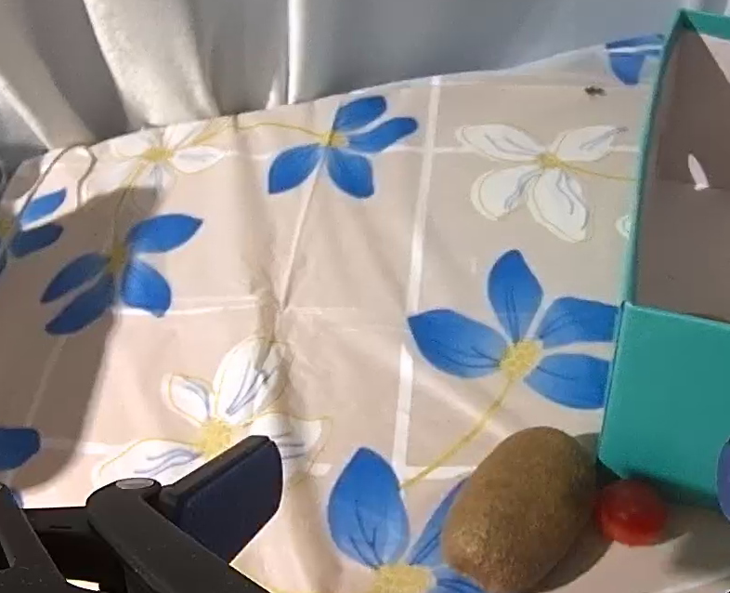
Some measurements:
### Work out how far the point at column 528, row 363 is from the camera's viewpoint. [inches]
Roughly 12.1in from the viewpoint.

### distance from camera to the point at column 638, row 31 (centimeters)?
Around 48.5cm.

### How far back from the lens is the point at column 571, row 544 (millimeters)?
The point at column 571, row 544 sits about 229mm away.

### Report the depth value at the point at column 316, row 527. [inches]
Depth: 10.6in.

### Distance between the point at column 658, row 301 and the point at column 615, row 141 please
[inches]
Straight line: 5.3in.

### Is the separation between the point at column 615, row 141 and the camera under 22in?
Yes.

